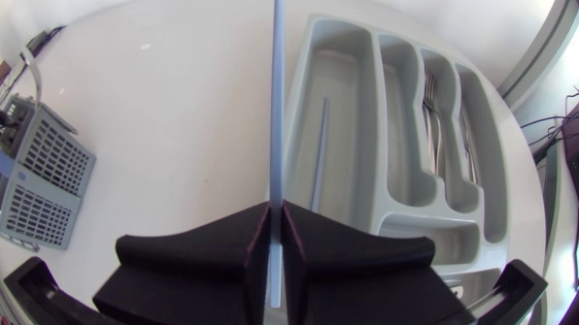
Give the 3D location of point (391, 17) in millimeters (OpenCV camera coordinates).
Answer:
(229, -311, 370)

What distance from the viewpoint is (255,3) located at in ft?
1.175

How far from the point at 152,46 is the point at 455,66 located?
0.499 meters

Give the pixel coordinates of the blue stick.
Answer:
(276,101)

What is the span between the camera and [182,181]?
0.206 metres

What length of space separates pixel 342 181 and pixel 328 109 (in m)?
0.089

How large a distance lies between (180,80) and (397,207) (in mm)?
298

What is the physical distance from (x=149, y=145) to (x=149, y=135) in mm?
14

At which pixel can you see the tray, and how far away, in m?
(351, 73), 0.277 m

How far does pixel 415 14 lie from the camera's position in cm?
41.1

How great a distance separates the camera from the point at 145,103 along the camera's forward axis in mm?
245

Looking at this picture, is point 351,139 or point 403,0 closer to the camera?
point 351,139

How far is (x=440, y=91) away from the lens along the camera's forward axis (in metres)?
0.254

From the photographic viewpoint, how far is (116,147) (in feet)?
0.710

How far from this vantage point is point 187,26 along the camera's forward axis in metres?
0.321

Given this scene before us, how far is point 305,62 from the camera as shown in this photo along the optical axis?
0.207 m

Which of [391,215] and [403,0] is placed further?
[403,0]

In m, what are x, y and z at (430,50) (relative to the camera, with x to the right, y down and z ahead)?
(0.204, -0.153, 0.237)

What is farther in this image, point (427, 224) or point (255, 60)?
point (255, 60)
